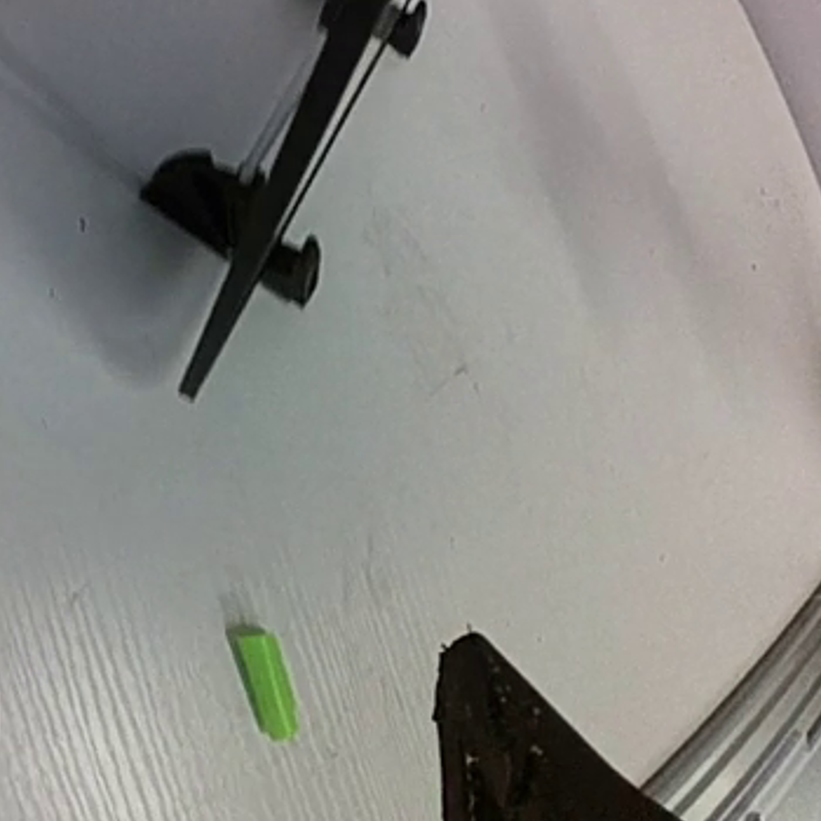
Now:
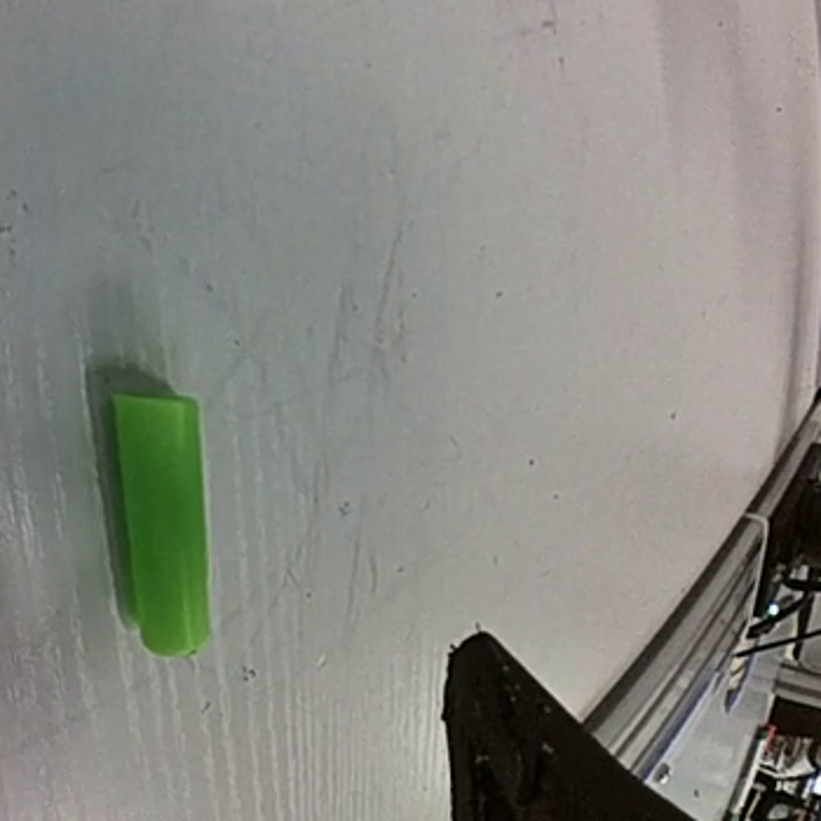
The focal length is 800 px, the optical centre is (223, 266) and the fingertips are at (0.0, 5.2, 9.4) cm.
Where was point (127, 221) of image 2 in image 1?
[228, 568]
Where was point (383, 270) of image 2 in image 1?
[366, 553]
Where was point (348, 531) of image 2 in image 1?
[376, 679]
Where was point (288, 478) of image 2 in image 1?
[333, 659]
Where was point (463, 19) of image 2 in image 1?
[392, 404]
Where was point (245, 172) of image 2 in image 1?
[278, 532]
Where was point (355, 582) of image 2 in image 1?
[387, 705]
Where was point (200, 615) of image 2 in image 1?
[293, 719]
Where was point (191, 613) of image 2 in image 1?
[286, 721]
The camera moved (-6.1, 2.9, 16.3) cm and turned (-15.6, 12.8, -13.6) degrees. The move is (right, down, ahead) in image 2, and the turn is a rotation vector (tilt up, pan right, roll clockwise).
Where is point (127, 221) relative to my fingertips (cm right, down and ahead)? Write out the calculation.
Same point in image 1: (228, 568)
Lens distortion: small
Without the rotation = (228, 568) rotated by (15.6, -12.8, 13.6) degrees = (8, 316)
Parallax in x = 8 - 127 = -119 px
Pixels from centre = 8 - 223 = -215 px
Depth = (focal length * move right - pixels from centre * move ahead) / parallax = (800 * (-6.1) - (-215) * 16.3) / (-119) = (-4880 - (-3504.5)) / (-119) = -1375.5 / (-119) = 11.6 cm
Right of the camera = (x - centre x) * depth / focal length = (127 - 223) * 11.6 / 800 = -1.4 cm
Down from the camera = (y - centre y) * depth / focal length = (221 - 266) * 11.6 / 800 = -0.7 cm
From the fingertips = (right, down, depth) - fingertips = (-1.4, -0.7, 11.6) - (0.0, 5.2, 9.4) = (-1.4, -5.9, 2.2) cm
Between the fingers? no
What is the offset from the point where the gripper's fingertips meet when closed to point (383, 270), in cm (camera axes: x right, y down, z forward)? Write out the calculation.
Same point in image 1: (366, 553)
Lens distortion: noticeable, but triangulation still works here
Without the rotation = (366, 553) rotated by (15.6, -12.8, 13.6) degrees = (141, 327)
Parallax in x = 141 - 383 = -242 px
Pixels from centre = 141 - 223 = -82 px
Depth = (focal length * move right - pixels from centre * move ahead) / parallax = (800 * (-6.1) - (-82) * 16.3) / (-242) = (-4880 - (-1336.6)) / (-242) = -3543.4 / (-242) = 14.6 cm
Right of the camera = (x - centre x) * depth / focal length = (383 - 223) * 14.6 / 800 = 2.9 cm
Down from the camera = (y - centre y) * depth / focal length = (270 - 266) * 14.6 / 800 = 0.1 cm
From the fingertips = (right, down, depth) - fingertips = (2.9, 0.1, 14.6) - (0.0, 5.2, 9.4) = (2.9, -5.1, 5.2) cm
Between the fingers? no
